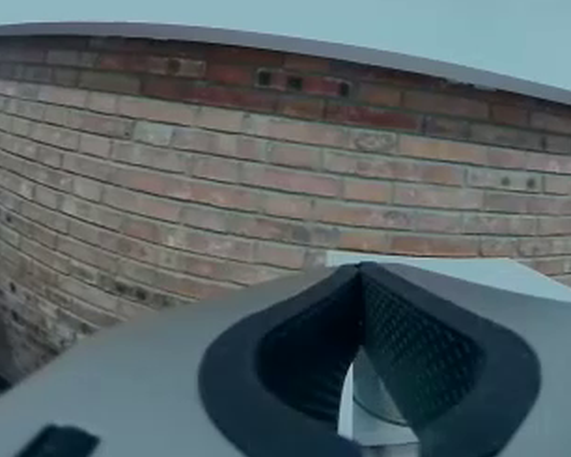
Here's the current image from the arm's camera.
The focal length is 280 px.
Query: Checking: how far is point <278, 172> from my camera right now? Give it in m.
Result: 0.65 m
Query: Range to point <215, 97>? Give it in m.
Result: 0.64 m
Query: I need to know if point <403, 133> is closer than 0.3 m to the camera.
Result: no
